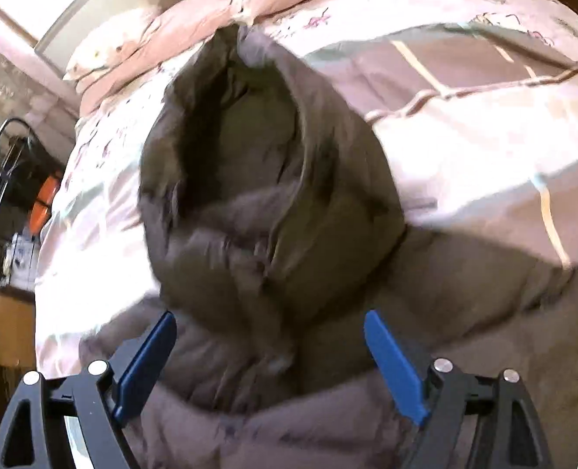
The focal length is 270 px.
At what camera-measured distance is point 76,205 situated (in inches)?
19.18

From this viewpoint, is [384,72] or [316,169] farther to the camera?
[384,72]

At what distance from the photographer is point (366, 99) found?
0.31 meters

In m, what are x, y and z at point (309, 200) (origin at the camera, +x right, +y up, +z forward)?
(0.013, 0.022, 0.171)

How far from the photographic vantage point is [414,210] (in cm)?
23.9

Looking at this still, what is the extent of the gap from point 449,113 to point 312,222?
0.810ft

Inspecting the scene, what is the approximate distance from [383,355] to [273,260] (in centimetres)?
10.4

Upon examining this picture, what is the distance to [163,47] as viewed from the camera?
0.59 m

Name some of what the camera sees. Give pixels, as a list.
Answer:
- hood [268,165]

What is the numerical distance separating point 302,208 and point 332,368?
0.13 m

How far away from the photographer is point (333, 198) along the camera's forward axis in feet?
0.58

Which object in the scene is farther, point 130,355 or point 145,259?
point 145,259

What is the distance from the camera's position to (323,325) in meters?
0.20

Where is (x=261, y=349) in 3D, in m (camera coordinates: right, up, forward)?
(-0.022, -0.094, 0.205)

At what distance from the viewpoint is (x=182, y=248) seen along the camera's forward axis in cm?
20.2

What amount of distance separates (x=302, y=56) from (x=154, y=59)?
1.744 ft

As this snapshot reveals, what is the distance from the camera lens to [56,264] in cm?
45.0

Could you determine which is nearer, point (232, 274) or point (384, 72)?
point (232, 274)
